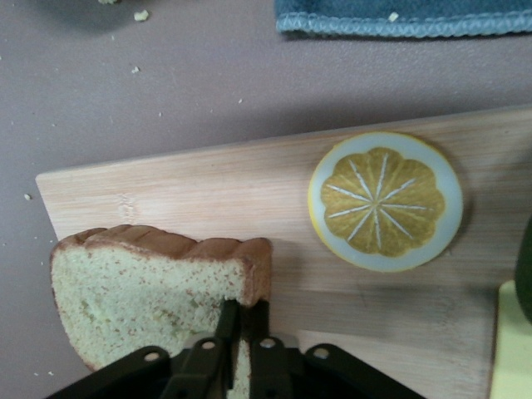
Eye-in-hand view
Operator: Determine the physical width of the lemon slice. Report lengths in centimeters. Reply in plain English.
Robot: A grasp on the lemon slice requires a jaw opening of about 6 cm.
Operator: how far the lemon slice near column 386, row 203 from the bread near column 134, row 287
Report lengths in centimeters. Reply in plain English.
Robot: The real-world distance between the lemon slice near column 386, row 203 and the bread near column 134, row 287 is approximately 13 cm.
Operator: From the camera's point of view, which is nearer: the lemon slice or the bread near column 134, row 287? Reply in plain English.
Robot: For the lemon slice versus the bread near column 134, row 287, closer to the camera is the lemon slice.
